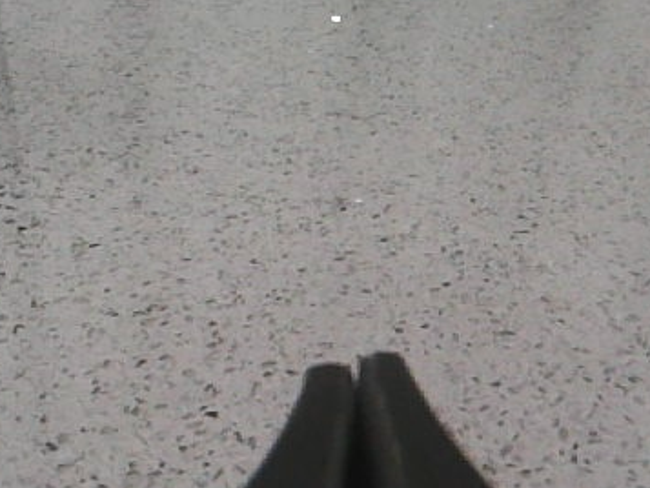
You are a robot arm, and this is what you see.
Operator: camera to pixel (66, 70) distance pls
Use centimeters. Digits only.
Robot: 35.4
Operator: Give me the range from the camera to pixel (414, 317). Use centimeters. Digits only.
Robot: 23.3
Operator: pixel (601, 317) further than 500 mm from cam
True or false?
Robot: False
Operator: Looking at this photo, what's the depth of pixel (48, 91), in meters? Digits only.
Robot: 0.336
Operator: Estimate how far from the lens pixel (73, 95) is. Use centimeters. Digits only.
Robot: 33.5
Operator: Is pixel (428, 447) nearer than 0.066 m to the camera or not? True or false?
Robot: False
